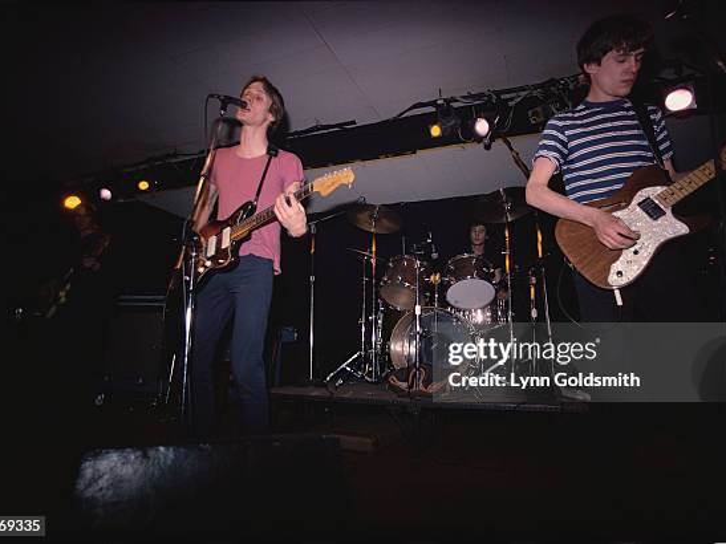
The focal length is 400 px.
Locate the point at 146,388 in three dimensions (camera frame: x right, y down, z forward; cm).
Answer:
(-311, 167, 569)

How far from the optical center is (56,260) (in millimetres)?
5576

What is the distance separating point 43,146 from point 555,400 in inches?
309

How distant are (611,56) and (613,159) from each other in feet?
1.86

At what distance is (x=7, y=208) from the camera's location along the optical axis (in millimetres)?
6838

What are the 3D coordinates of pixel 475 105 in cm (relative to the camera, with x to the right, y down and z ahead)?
(136, -201, 480)

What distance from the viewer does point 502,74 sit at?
452cm

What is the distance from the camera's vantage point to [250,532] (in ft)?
3.96

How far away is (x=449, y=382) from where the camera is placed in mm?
4278

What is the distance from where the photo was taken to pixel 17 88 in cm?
481

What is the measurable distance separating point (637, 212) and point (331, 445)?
186 cm

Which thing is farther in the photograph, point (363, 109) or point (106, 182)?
point (106, 182)

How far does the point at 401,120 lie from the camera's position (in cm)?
511

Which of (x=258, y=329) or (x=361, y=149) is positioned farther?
(x=361, y=149)

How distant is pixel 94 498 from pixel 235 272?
1475mm

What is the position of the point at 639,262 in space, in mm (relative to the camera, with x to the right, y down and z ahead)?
(1356, -49, 1964)

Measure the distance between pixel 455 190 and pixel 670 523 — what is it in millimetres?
6421

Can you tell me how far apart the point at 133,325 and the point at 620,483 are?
20.4 feet

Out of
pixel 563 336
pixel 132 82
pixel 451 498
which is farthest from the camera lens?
pixel 563 336

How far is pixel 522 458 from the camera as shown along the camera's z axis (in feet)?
9.32

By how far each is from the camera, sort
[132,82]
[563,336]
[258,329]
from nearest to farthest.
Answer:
[258,329], [132,82], [563,336]

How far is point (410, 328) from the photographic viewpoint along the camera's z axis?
5.49 m
